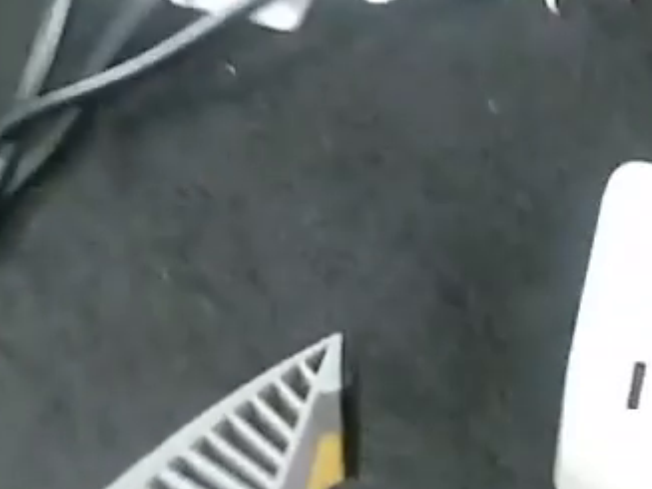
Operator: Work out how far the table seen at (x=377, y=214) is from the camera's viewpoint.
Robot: 16.5 centimeters
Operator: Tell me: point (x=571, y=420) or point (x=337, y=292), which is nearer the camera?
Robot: point (x=571, y=420)
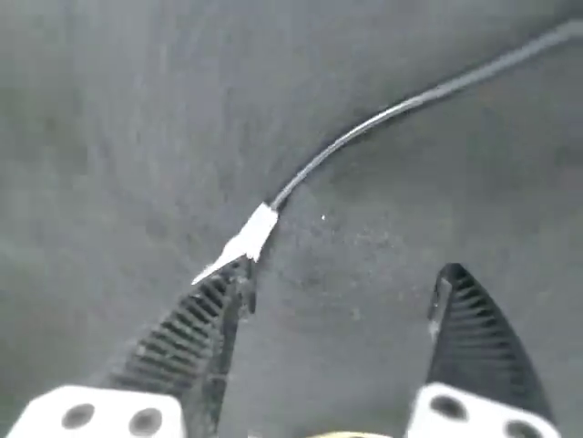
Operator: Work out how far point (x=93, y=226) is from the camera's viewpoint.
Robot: 16.1 centimeters
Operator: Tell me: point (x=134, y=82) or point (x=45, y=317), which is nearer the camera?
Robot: point (x=134, y=82)
